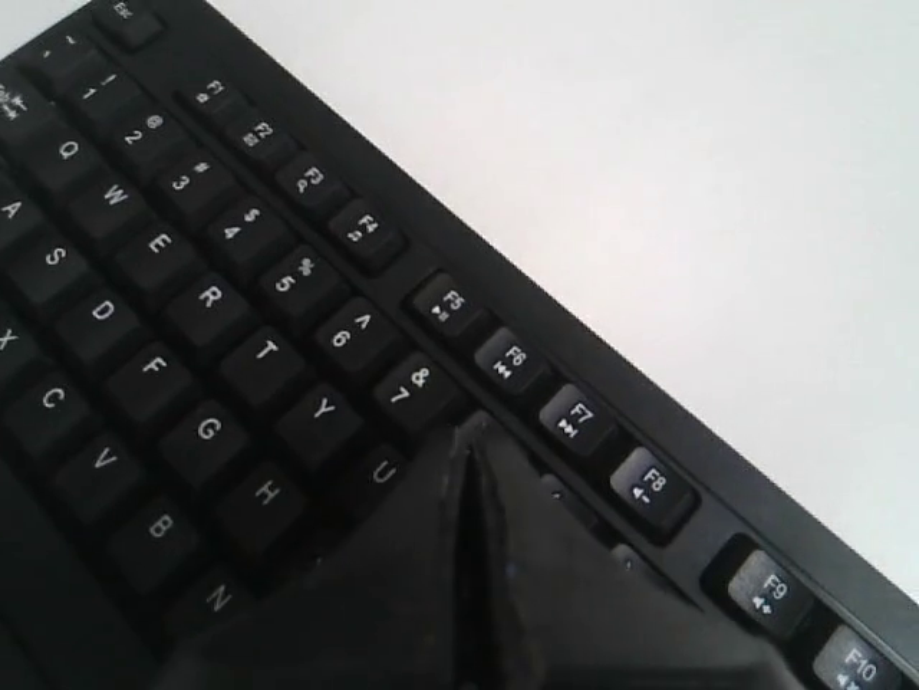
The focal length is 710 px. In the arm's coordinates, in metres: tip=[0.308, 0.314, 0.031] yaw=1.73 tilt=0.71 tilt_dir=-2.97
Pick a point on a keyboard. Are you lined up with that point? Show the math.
Keyboard: at (247, 315)
Going straight down, the gripper lands at: (464, 525)
Offset right in the image ≈ -0.048 m
Offset up in the image ≈ 0.043 m
Image right, in the arm's axes = (cos(yaw), sin(yaw)) = (cos(1.73), sin(1.73)) = (-0.159, 0.987)
Image up, in the arm's axes = (-sin(yaw), cos(yaw)) = (-0.987, -0.159)
Move = offset right × image right + offset up × image up = -0.048 × (-0.159, 0.987) + 0.043 × (-0.987, -0.159) = (-0.035, -0.054) m
Goal = tip + move = (0.308, 0.314) + (-0.035, -0.054) = (0.273, 0.260) m
Distance to move = √((-0.035)² + (-0.054)²) = 0.064 m
Lined up (within 0.02 m)? 0.064 ≥ 0.02, so no
